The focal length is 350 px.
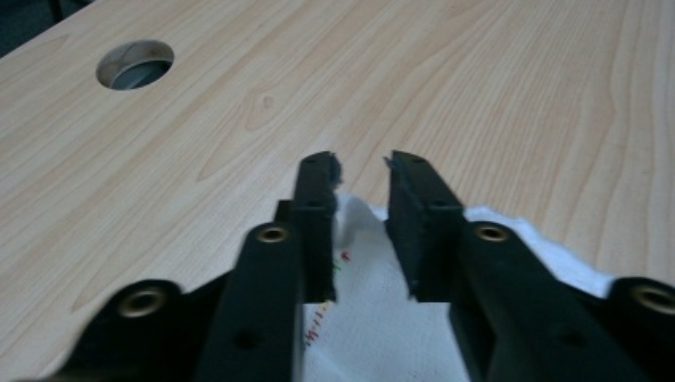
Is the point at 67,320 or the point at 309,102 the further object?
the point at 309,102

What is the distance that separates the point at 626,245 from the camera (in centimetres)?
15.5

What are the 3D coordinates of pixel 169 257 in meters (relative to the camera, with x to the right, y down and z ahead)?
(-0.076, 0.030, 0.156)

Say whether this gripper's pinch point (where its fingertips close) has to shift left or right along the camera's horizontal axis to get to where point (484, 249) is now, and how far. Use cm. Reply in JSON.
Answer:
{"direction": "right", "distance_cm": 2.0}

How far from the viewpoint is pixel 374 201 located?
0.555ft

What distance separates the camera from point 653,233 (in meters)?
0.159

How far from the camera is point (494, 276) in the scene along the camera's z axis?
2.48 inches

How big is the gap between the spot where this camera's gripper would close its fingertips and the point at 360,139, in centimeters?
8.4

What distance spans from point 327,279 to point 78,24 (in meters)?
0.285

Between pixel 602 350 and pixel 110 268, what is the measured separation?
0.574 feet

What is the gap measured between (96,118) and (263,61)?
0.105 m

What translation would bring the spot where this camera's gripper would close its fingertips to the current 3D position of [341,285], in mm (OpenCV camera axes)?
(-8, 39, 37)

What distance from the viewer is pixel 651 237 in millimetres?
157

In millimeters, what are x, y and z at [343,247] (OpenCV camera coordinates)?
(2, 25, 157)

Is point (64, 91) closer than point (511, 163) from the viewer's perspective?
No

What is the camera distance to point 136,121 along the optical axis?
19.9 cm

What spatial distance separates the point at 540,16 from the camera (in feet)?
0.811

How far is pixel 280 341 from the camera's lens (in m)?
0.051

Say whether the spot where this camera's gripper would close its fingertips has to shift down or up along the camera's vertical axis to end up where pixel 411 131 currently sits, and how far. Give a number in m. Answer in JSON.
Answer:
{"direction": "up", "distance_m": 0.035}

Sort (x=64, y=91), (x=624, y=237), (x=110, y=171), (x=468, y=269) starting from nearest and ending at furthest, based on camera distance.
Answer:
(x=468, y=269)
(x=624, y=237)
(x=110, y=171)
(x=64, y=91)

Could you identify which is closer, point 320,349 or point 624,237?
point 320,349

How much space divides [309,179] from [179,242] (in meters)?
0.096

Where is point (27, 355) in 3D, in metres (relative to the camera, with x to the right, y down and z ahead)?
(-0.122, 0.065, 0.136)

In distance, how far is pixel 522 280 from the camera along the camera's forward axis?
6.2 cm

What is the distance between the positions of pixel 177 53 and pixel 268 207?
0.458ft

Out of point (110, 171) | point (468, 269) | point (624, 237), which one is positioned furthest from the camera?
point (110, 171)

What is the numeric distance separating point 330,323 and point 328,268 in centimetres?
6.5
